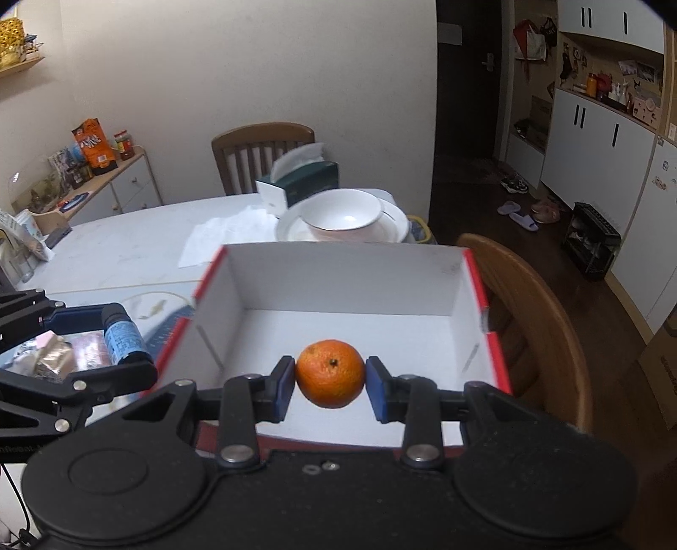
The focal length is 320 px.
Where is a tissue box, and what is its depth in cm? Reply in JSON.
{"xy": [313, 178], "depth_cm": 57.5}
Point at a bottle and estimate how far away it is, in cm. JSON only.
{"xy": [125, 344], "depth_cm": 14.6}
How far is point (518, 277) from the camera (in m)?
0.407
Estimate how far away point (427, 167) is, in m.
1.282
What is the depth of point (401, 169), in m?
1.293
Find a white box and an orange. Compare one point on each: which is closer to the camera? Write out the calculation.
White box: at (410, 306), depth ~ 38.2 cm
Orange: at (330, 367), depth ~ 13.2 cm
Depths: 13.2 < 38.2
Closer to the camera: orange
